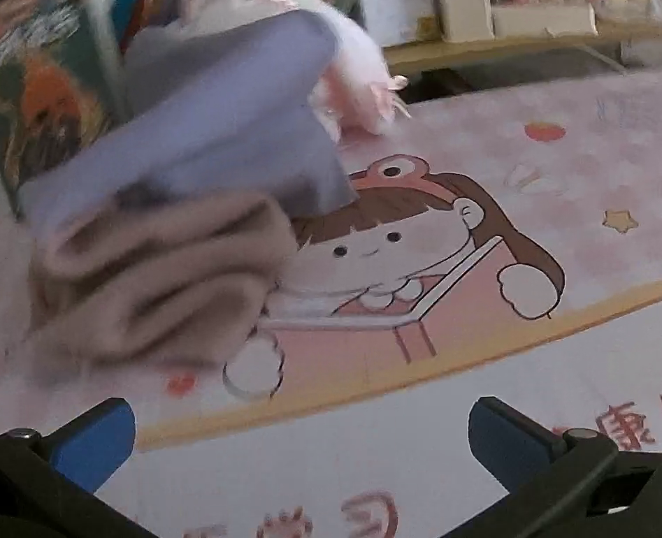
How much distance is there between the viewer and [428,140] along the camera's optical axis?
449 mm

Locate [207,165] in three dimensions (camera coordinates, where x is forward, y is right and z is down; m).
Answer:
(0.307, -0.075, -0.063)

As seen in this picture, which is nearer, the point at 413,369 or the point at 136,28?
the point at 413,369

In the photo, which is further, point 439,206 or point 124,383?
point 439,206

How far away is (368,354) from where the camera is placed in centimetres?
27.6

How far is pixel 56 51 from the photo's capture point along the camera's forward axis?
0.412m

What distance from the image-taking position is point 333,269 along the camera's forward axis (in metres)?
0.336

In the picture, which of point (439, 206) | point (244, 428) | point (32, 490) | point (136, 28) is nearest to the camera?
point (32, 490)

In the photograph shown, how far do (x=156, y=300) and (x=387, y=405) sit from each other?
14.8cm

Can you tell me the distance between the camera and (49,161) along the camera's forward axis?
464 mm

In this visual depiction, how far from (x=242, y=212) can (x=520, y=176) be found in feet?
0.698

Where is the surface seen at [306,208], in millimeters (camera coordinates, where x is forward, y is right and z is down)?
(378, -18, -44)

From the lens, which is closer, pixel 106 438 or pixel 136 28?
pixel 106 438

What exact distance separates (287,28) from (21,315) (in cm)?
30.2

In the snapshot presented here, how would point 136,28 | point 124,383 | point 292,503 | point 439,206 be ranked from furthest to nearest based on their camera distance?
1. point 136,28
2. point 439,206
3. point 124,383
4. point 292,503

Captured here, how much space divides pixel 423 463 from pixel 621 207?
0.772 ft

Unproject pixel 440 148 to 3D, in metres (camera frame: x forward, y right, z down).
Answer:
(0.433, 0.094, -0.103)

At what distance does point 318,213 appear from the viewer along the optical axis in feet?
1.257

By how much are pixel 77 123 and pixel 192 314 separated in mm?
272

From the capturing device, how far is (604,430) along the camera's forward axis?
20.9 cm

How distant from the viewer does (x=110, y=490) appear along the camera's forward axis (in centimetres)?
23.4

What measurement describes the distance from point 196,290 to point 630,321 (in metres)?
0.249

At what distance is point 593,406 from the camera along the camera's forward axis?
0.721ft
